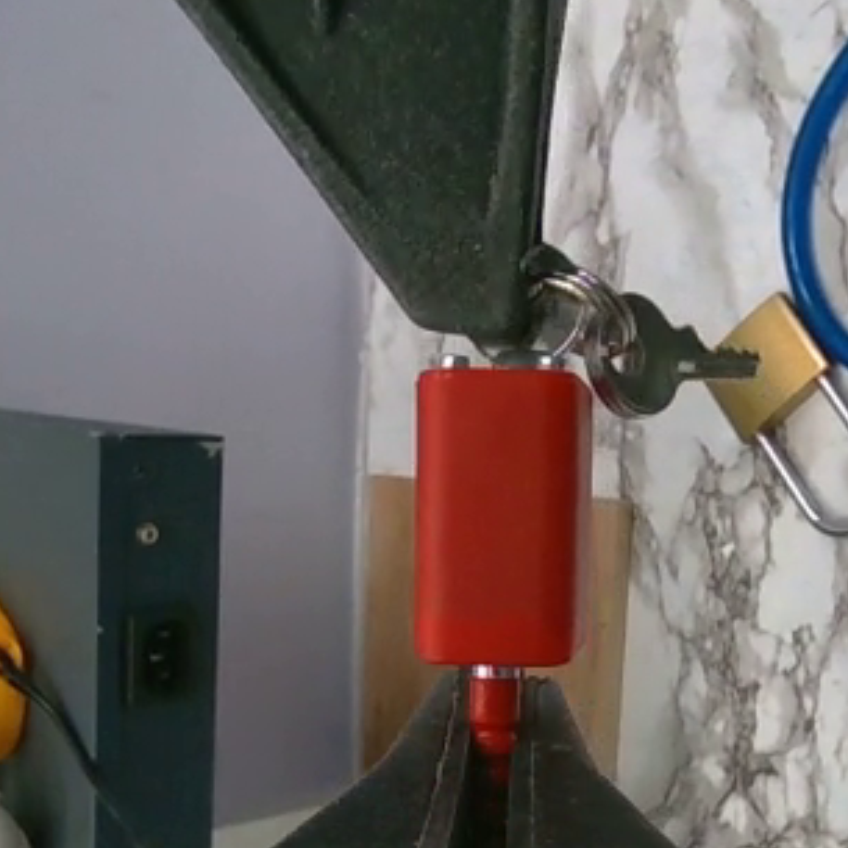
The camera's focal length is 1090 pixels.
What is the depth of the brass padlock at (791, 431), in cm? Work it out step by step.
Physical size ≈ 4.1 cm
Edge pixels: (762, 449), (840, 401)
Size in pixels = √((840 − 762)² + (449 − 401)²) = 92 px
Depth = focal length × physical size ÷ size in pixels = 1090 × 4.1 ÷ 92 = 48.6 cm
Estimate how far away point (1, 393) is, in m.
0.591
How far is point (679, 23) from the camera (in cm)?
54.5
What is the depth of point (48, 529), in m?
0.350
